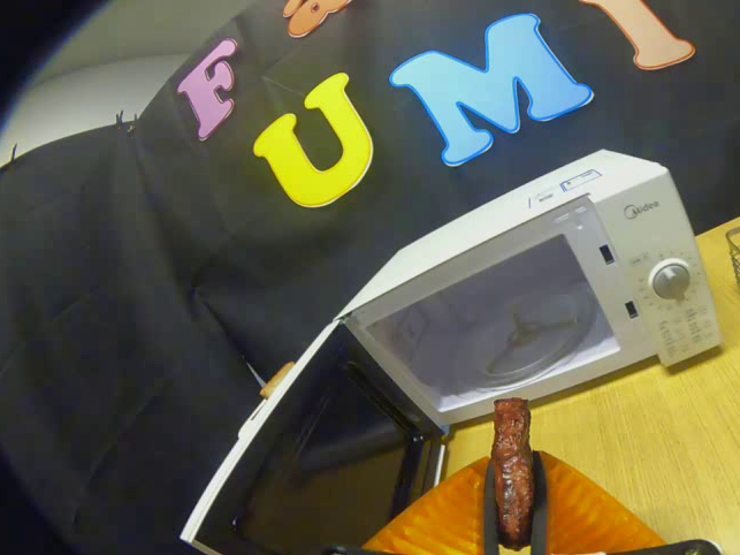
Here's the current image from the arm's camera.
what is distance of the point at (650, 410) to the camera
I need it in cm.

28 cm

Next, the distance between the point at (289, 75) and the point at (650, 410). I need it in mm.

1065 mm

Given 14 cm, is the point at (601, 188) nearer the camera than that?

no

